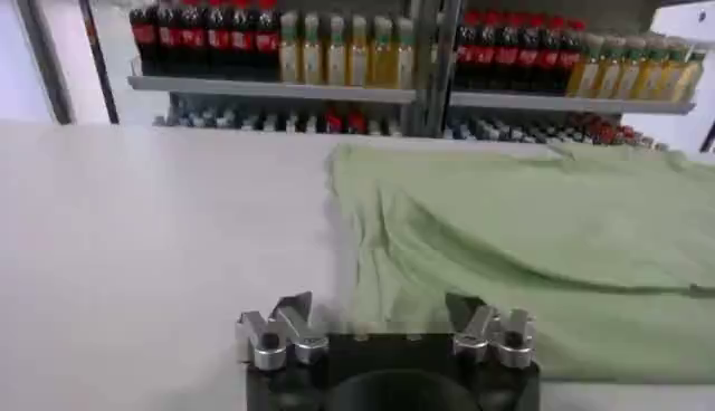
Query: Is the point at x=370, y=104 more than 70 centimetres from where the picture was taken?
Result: Yes
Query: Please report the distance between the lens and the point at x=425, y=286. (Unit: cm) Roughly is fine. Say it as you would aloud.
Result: Twenty-six centimetres
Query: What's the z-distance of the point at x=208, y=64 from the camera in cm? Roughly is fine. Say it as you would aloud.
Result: One hundred fifteen centimetres
